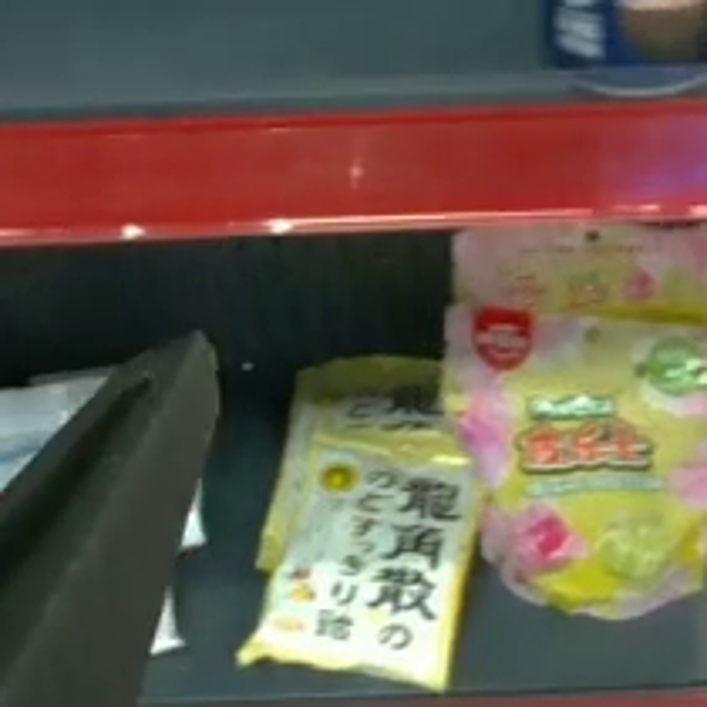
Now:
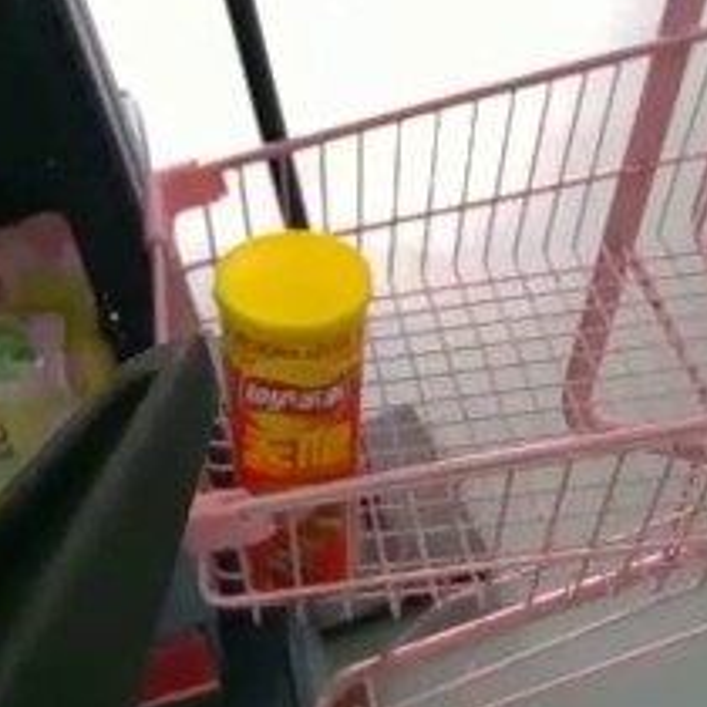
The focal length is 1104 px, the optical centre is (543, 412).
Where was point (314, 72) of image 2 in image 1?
out of view
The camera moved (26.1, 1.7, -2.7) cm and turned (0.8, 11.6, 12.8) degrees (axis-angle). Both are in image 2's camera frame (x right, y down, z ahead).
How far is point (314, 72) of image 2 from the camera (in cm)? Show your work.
Same point in image 1: out of view, so can't triangulate
Depth by eye: about 224.7 cm
